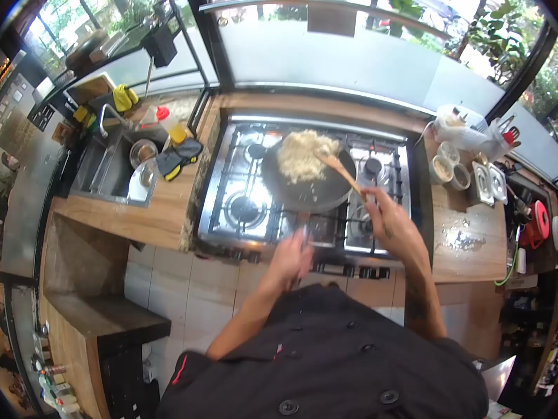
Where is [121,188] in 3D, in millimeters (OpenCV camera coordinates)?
(-812, -113, 887)

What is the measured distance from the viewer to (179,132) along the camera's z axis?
2.501 feet

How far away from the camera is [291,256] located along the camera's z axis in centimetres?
42.3

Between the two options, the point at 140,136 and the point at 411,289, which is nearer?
the point at 411,289

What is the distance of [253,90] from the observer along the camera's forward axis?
834mm

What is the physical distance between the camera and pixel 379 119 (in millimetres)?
784

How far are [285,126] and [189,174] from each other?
0.439 metres

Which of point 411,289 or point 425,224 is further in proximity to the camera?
point 425,224

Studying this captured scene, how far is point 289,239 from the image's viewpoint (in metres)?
0.450

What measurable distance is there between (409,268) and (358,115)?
711 millimetres

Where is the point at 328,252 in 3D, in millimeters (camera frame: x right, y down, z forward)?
(175, 150, 731)

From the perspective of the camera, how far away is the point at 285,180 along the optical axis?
25.58 inches

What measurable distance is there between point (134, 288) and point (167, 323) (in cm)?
48.4

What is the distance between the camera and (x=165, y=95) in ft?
2.801

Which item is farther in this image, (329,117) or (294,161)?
(329,117)

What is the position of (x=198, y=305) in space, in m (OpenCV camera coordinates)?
(-0.630, 0.751, 1.480)

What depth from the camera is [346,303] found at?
1.355ft

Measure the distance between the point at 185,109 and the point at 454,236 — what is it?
1286mm

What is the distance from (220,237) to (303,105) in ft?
2.107

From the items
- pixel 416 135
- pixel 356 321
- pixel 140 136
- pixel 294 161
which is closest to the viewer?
pixel 356 321

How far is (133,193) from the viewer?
916 millimetres

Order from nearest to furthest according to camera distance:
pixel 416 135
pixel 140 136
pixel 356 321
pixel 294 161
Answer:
1. pixel 356 321
2. pixel 294 161
3. pixel 416 135
4. pixel 140 136

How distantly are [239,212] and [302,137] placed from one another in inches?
13.43
